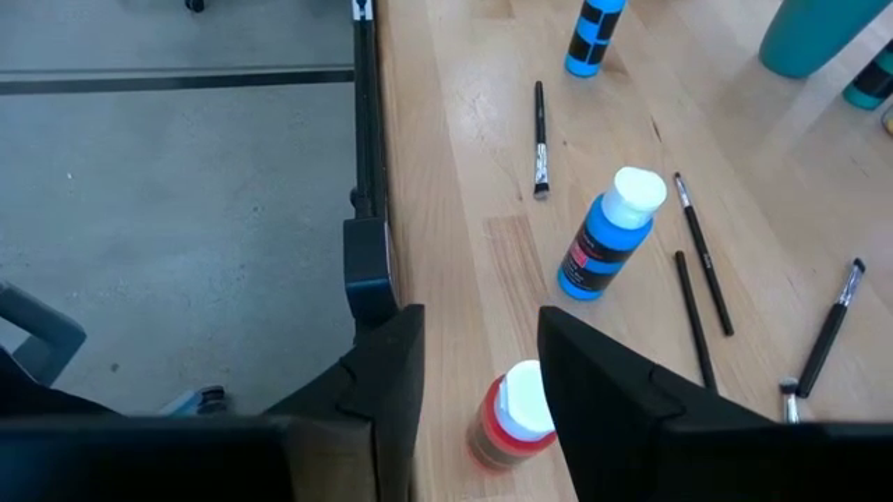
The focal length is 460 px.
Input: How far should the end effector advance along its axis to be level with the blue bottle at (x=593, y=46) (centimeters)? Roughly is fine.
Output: 35
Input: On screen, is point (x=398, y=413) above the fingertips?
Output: no
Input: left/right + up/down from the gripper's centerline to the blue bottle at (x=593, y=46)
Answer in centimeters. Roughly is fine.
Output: right: 12, up: 8
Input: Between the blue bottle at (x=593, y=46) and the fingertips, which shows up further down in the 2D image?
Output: the fingertips
